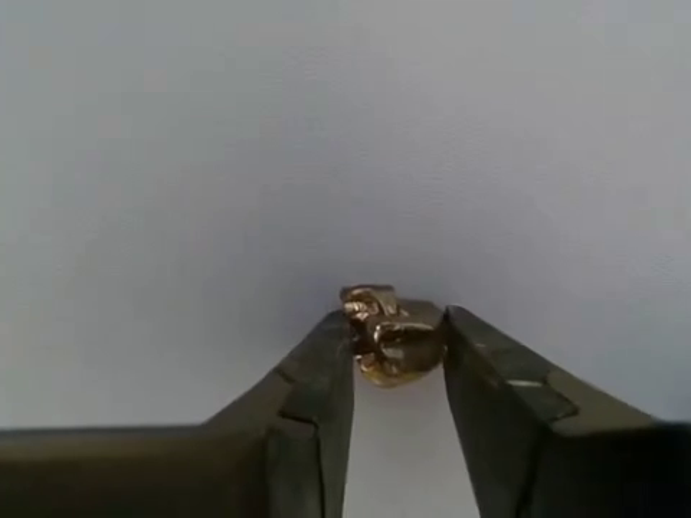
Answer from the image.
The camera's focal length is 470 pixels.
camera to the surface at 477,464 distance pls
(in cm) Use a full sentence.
Relative to the camera, the surface at 477,464 sits at a depth of 8.2 cm.
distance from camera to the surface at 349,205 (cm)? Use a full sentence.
Looking through the camera, the surface at 349,205 is about 9.6 cm away.
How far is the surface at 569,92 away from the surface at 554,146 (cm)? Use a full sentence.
Taking depth into account, the surface at 569,92 and the surface at 554,146 are 1.1 cm apart.
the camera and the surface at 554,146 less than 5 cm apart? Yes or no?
no
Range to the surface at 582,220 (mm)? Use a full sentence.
The z-distance from the camera to the surface at 582,220 is 100 mm.
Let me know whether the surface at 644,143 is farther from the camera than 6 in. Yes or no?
no
